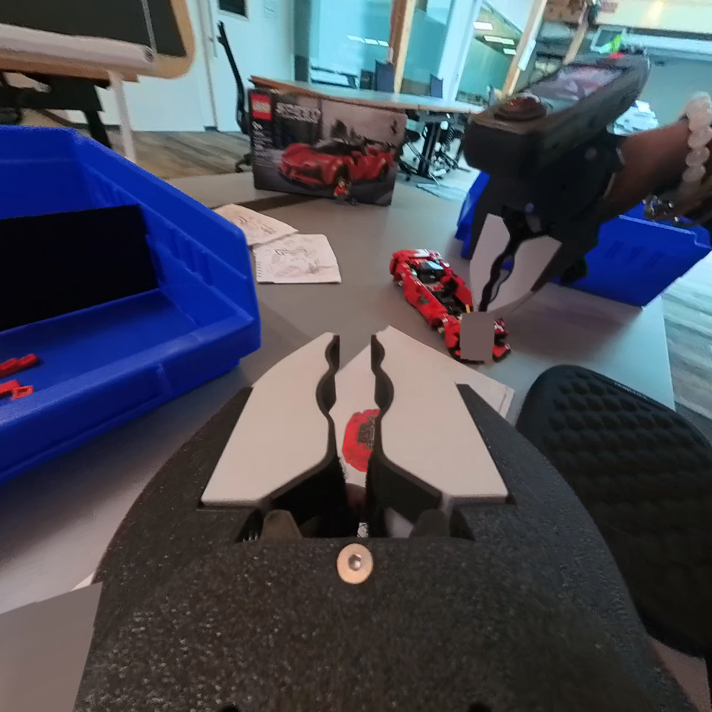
### In this picture, how far from the camera is the spot at pixel (218, 173)?
~2832 mm

### Find the distance between the spot at pixel (458, 531) and the camera.
~62 mm

### camera to the spot at pixel (198, 309) longer than camera to the spot at pixel (258, 188)?
no

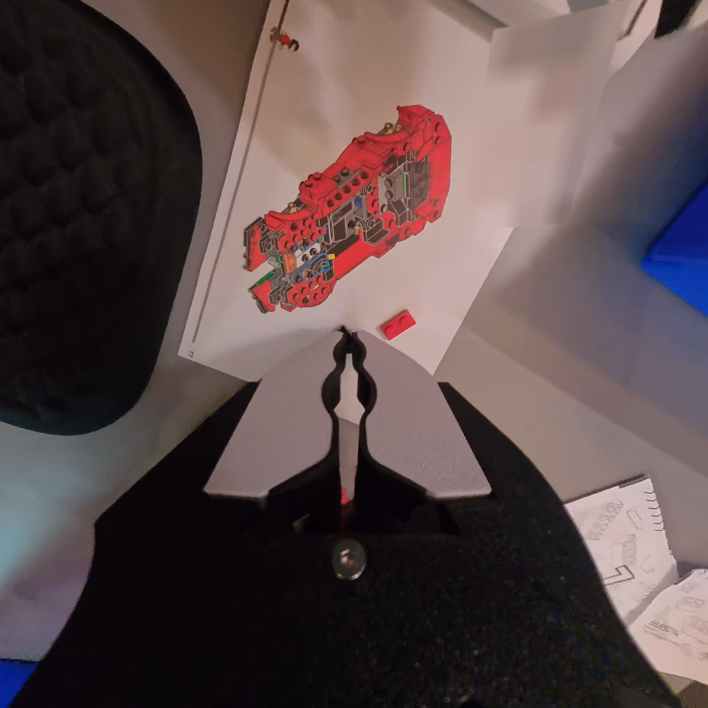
### In this picture, how far from the camera is the spot at pixel (492, 578)?
~47 mm

### Find the distance between the spot at pixel (603, 154) and the camera.
~127 mm

